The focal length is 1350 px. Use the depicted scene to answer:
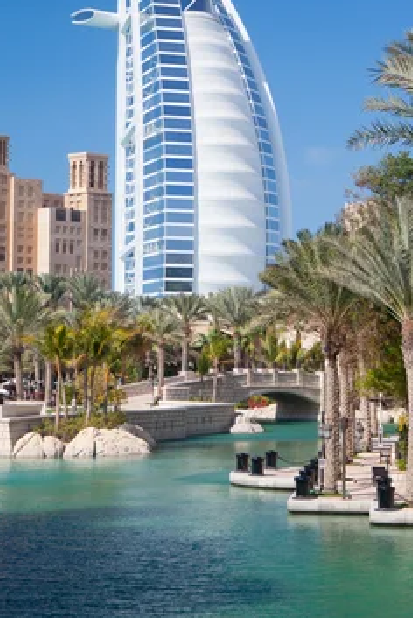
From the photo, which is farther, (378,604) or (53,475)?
(53,475)

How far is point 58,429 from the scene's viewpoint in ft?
160

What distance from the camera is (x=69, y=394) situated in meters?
55.2

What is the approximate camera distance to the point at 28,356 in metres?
77.3

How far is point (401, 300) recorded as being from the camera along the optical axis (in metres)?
26.3

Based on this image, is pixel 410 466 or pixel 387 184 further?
pixel 387 184

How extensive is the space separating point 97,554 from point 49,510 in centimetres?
750

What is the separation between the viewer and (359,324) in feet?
118

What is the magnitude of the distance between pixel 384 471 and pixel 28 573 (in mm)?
9996

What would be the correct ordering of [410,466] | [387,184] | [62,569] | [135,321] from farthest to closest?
[135,321] > [387,184] > [410,466] > [62,569]

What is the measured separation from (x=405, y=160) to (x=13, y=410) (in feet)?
65.7

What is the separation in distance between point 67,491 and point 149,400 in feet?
108

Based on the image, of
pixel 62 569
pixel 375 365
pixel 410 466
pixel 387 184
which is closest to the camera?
pixel 62 569

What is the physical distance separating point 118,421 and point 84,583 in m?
30.2

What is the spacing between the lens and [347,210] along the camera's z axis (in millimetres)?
47456

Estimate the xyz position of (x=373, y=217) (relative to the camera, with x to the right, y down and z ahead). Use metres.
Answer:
(4.00, -2.18, 32.27)

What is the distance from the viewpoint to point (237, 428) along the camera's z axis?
220ft

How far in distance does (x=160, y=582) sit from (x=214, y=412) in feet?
148

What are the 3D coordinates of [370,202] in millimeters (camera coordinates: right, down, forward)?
(4675, -3046, 38469)

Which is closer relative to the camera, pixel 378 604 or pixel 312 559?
pixel 378 604

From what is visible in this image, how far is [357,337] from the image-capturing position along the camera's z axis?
37.8m

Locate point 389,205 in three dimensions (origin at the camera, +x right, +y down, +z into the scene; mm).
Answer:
(4410, -2486, 32463)

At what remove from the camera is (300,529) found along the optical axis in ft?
85.5
